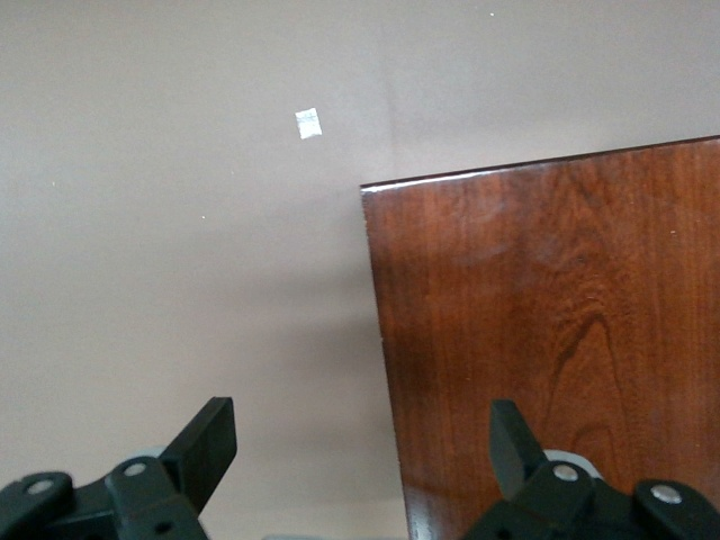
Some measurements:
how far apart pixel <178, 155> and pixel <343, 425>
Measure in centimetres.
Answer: 38.8 centimetres
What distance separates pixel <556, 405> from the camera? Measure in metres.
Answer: 0.329 metres
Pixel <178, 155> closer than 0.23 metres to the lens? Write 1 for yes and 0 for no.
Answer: 0
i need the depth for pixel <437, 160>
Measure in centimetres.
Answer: 49.3 centimetres
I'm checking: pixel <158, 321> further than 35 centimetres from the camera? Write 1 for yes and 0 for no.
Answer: 1
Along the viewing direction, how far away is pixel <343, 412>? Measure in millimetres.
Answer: 563 millimetres
